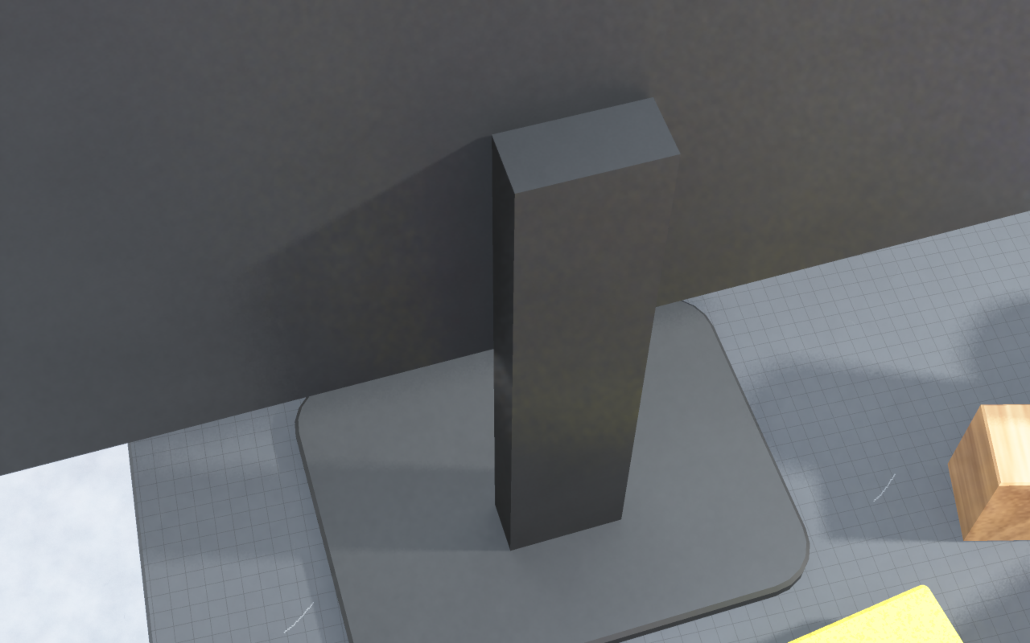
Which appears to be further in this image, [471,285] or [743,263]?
[743,263]

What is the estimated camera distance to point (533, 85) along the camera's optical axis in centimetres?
45.3

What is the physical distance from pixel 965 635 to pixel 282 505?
0.326 metres

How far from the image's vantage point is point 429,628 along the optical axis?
0.657 meters

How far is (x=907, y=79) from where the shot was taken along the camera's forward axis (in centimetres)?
51.1

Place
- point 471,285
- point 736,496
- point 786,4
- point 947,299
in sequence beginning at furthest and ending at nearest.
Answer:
point 947,299 → point 736,496 → point 471,285 → point 786,4

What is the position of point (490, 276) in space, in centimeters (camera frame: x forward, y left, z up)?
(53.3, 0.9, 1.6)

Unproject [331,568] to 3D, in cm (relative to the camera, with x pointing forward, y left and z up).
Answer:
(67.3, 8.5, -11.5)

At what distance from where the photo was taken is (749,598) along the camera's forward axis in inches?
26.27

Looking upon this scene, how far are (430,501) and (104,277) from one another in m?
0.262

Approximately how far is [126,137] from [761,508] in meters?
0.384

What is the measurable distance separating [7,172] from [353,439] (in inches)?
12.51

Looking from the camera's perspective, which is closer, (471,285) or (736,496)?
(471,285)

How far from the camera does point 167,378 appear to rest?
1.720 feet

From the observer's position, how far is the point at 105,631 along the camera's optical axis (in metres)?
1.425

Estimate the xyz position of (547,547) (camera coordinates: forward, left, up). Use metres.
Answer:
(0.678, -0.015, -0.106)

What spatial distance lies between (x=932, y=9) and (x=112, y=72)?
26.5cm

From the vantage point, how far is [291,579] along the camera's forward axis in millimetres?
680

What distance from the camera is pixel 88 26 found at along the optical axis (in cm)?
38.0

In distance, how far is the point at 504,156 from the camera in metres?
0.459

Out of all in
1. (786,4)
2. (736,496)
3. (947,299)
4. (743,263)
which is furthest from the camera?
(947,299)

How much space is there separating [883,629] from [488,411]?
214 mm

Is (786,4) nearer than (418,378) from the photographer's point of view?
Yes
